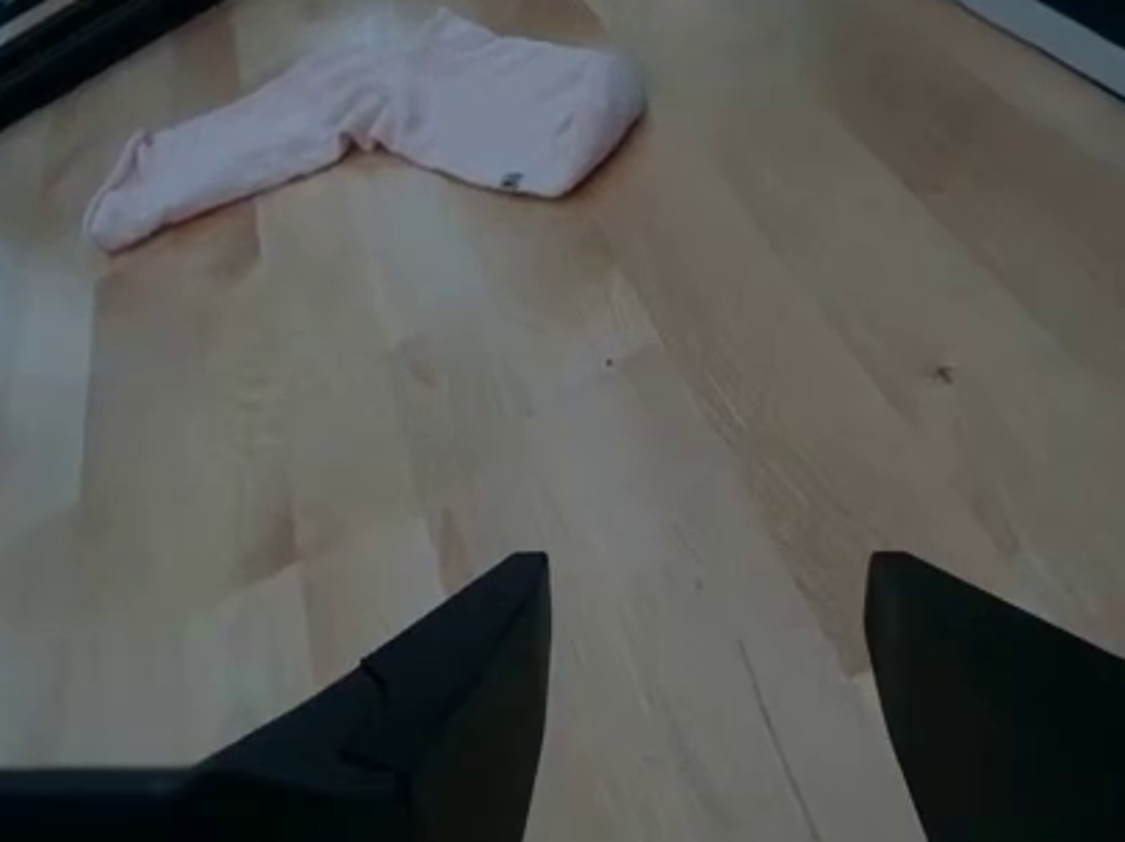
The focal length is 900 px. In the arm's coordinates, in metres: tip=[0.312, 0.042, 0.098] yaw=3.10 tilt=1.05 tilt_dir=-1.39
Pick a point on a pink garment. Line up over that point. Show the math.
Pink garment: at (508, 112)
Going straight down, the gripper lands at: (852, 806)
Gap right in the image ≈ -0.091 m
Gap up in the image ≈ 0.269 m
Image right, in the arm's axes = (cos(yaw), sin(yaw)) = (cos(3.10), sin(3.10)) = (-0.999, 0.042)
Image up, in the arm's axes = (-sin(yaw), cos(yaw)) = (-0.042, -0.999)
Move = gap right × image right + gap up × image up = -0.091 × (-0.999, 0.042) + 0.269 × (-0.042, -0.999) = (0.080, -0.273) m
Goal = tip + move = (0.312, 0.042) + (0.080, -0.273) = (0.392, -0.231) m
Length of the move = √(0.080² + (-0.273)²) = 0.284 m
Lined up before moving (within 0.02 m)? 0.284 ≥ 0.02, so no
